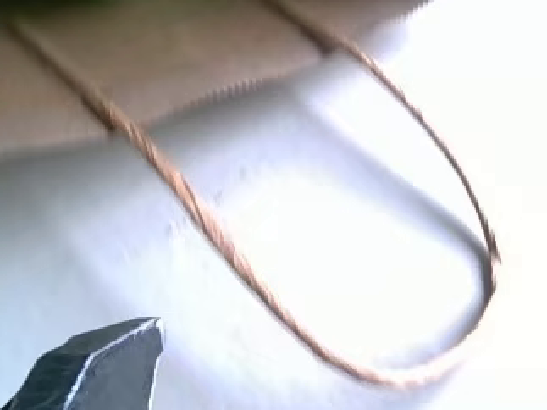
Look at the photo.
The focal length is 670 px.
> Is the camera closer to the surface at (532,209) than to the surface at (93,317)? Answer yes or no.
No
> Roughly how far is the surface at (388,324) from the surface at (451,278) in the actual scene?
About 0.02 meters
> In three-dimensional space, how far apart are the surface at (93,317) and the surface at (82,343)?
About 0.07 meters
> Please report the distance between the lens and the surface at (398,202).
About 0.19 meters
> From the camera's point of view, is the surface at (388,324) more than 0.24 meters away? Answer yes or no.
No
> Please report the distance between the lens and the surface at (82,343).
About 0.08 meters
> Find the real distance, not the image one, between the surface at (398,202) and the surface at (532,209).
About 0.04 meters
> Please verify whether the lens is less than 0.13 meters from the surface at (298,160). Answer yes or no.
No
